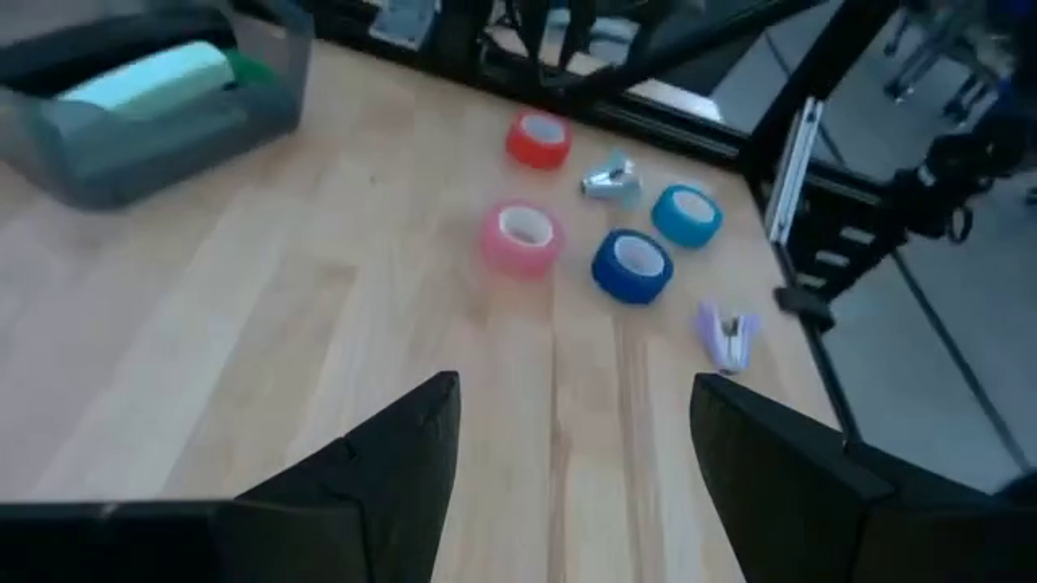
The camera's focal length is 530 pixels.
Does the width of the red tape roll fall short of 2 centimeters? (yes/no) no
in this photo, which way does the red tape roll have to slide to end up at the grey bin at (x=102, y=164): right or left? left
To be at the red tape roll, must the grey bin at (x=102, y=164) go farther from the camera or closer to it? farther
